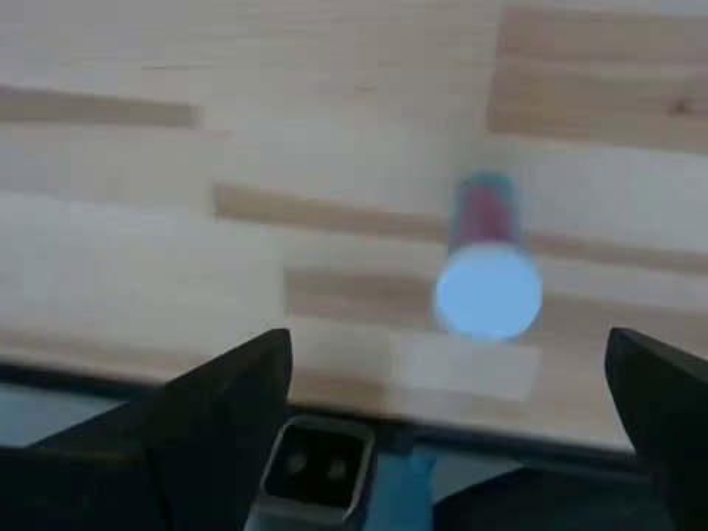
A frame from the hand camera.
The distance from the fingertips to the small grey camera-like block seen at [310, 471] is 125mm.
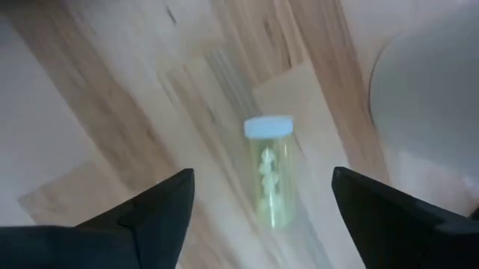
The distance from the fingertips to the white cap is 44mm.
